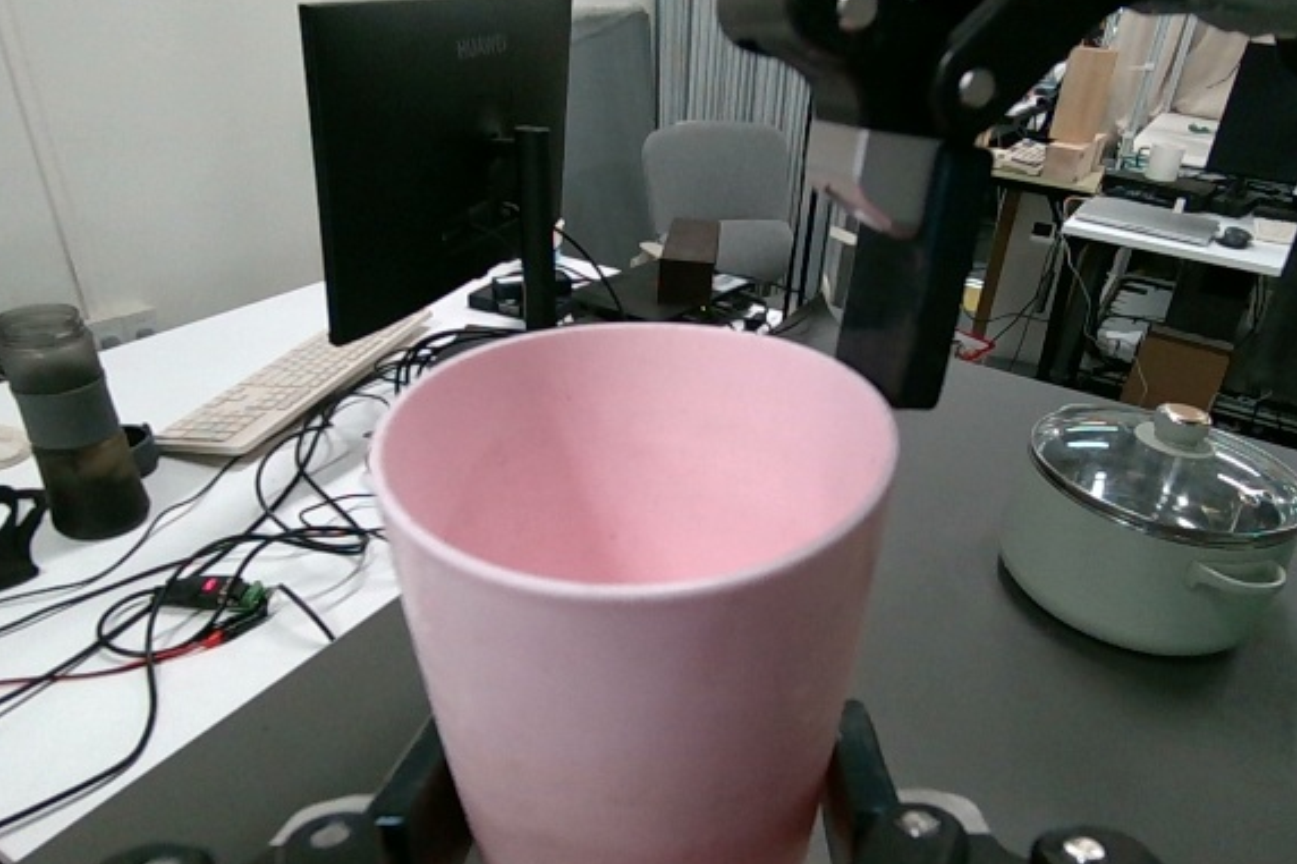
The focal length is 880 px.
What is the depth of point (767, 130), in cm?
231.1
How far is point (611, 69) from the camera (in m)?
2.396
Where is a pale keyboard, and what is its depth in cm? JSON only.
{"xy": [284, 388], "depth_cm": 106.0}
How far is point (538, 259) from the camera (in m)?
1.070
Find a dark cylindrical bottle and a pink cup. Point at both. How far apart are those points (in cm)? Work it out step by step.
Dark cylindrical bottle: at (48, 348), depth ≈ 74.6 cm
Pink cup: at (633, 509), depth ≈ 16.1 cm
Gap across the image ≈ 56.0 cm
Depth gap = 74.6 − 16.1 = 58.5 cm
Total distance = √(gap across the image² + depth gap²) = √(56.0² + 58.5²) = 81.0 cm
